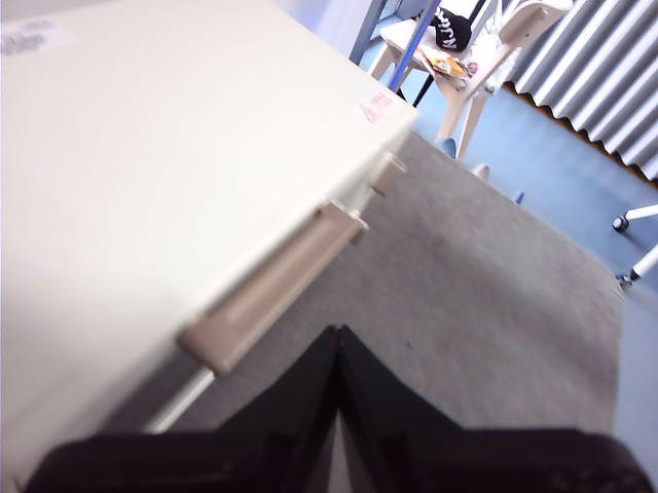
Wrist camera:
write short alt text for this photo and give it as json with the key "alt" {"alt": "tilted view along the edge of a pale surface, with a dark gripper at the bottom and a cluttered chair in the background"}
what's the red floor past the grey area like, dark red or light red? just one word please blue
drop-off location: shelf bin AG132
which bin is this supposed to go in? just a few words shelf bin AG132
depth from camera for the tan bar handle @ (276, 291)
[inches] It's 9.9 inches away.
In three-dimensional space, how far apart are pixel (179, 55) and pixel (242, 416) (inches)? Roughly 11.9 inches.
Estimate how far the tan bar handle @ (276, 291) lies from pixel (103, 289) in the physical scene. [inches] Around 3.3 inches.
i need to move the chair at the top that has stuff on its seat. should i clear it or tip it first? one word clear
